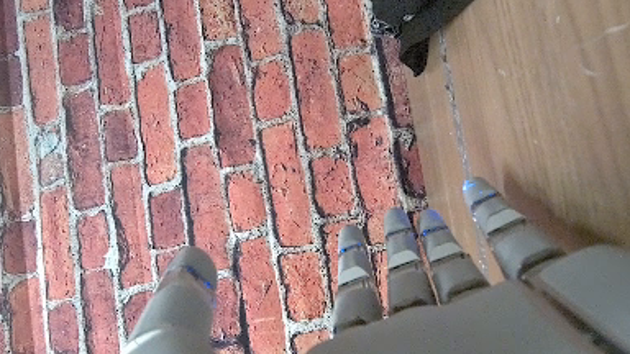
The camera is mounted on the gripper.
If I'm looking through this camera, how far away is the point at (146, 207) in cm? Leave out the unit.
61.5

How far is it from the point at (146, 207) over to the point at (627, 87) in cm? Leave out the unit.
63.5

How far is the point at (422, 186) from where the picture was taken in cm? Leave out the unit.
53.5

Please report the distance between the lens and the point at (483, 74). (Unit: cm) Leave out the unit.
20.4

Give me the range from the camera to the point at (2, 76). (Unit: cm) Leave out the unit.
72.4

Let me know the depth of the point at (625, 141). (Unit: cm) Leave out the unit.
9.4

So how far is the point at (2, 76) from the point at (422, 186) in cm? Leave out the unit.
77.1

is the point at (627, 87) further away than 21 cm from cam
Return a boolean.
False

